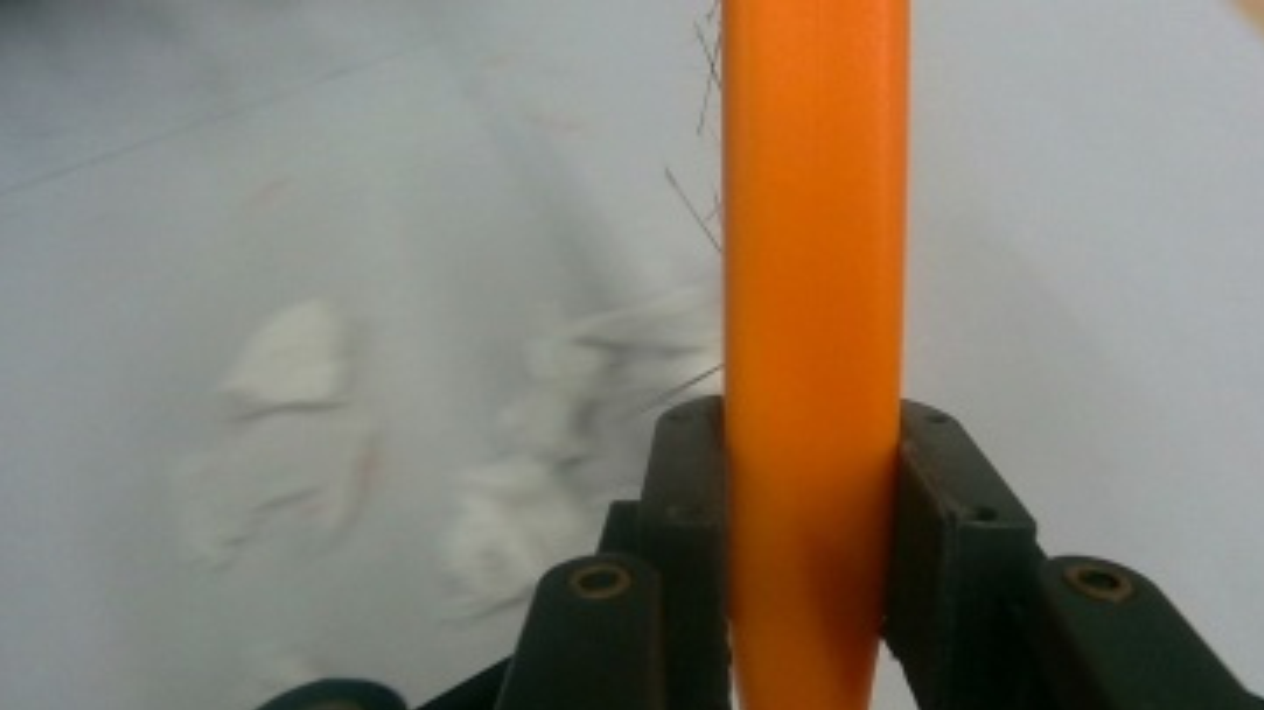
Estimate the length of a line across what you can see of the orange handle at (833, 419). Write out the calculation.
Physical size ≈ 2.1 cm
Edge pixels: (723, 419), (898, 419)
Size in pixels = 898 - 723 = 175 px
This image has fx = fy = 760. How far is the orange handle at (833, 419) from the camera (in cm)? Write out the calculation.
Depth = focal length × physical size / size in pixels = 760 × 2.1 / 175 = 9.1 cm
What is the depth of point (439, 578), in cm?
21.7
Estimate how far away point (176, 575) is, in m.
0.21
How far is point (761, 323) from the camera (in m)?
0.09
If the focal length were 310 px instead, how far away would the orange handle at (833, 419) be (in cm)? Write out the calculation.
Depth = focal length × physical size / size in pixels = 310 × 2.1 / 175 = 3.7 cm
